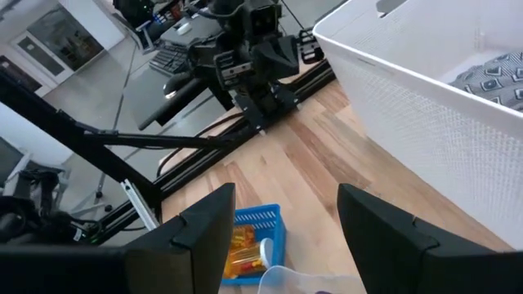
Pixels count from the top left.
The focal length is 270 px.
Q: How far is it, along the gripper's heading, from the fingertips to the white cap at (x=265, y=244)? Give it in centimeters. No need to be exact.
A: 21 cm.
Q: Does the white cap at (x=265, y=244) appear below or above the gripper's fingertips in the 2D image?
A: The white cap at (x=265, y=244) appears below the gripper's fingertips in the 2D image.
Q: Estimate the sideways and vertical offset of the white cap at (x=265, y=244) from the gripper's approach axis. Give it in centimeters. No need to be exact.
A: Move the gripper 1 cm to the left and 21 cm down.
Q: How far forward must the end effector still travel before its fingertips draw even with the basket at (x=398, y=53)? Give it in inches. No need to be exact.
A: The basket at (x=398, y=53) is 14 in ahead.
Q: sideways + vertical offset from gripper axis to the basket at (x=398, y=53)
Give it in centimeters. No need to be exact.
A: Aligning the claw with the basket at (x=398, y=53) in the tool frame takes 21 cm to the right and 5 cm up.
